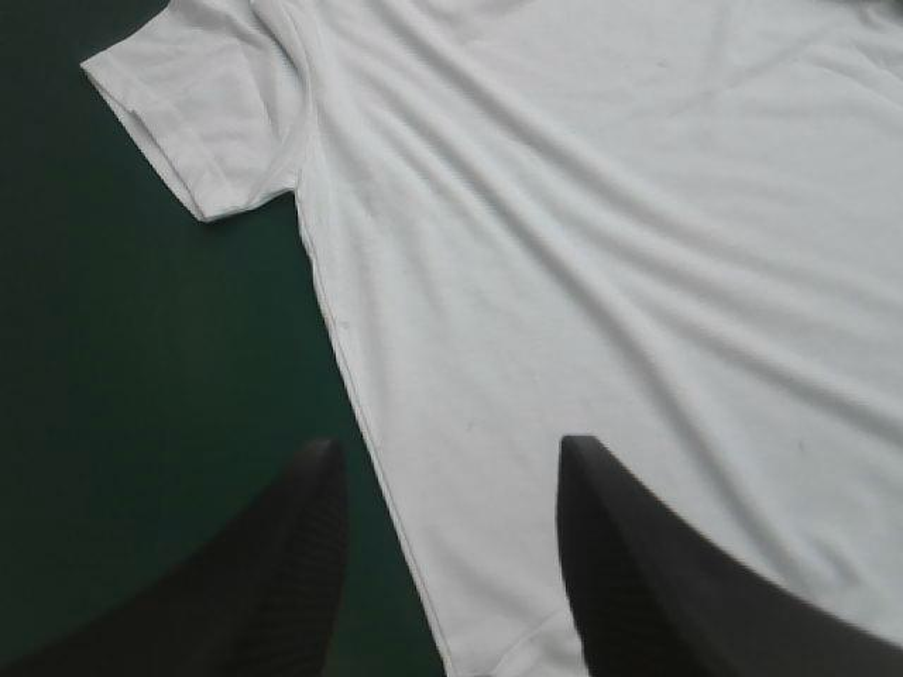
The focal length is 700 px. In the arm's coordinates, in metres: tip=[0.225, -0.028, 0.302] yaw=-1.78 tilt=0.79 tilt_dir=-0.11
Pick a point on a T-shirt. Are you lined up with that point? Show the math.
T-shirt: at (610, 219)
Going straight down, the gripper lands at: (504, 570)
Offset right in the image ~ 0.070 m
Offset up in the image ~ 0.179 m
Image right, in the arm's axes = (cos(yaw), sin(yaw)) = (cos(-1.78), sin(-1.78)) = (-0.208, -0.978)
Image up, in the arm's axes = (-sin(yaw), cos(yaw)) = (0.978, -0.208)
Move = offset right * image right + offset up * image up = 0.070 * (-0.208, -0.978) + 0.179 * (0.978, -0.208) = (0.161, -0.106) m
Goal = tip + move = (0.225, -0.028) + (0.161, -0.106) = (0.386, -0.134) m
Length of the move = sqrt(0.161**2 + (-0.106)**2) = 0.193 m
Lined up (within 0.02 m)? 0.193 >= 0.02, so no
